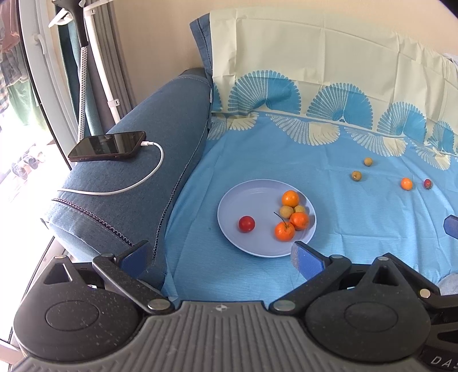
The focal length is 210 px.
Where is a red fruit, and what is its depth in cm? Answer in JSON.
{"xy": [247, 224], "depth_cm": 39.1}
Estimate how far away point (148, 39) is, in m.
0.754
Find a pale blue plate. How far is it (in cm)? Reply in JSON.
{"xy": [255, 198], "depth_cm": 45.8}
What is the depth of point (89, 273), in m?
0.080
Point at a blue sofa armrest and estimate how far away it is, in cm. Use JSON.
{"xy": [89, 225], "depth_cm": 24.8}
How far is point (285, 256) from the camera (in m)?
0.360
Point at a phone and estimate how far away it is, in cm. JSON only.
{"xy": [118, 146], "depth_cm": 34.3}
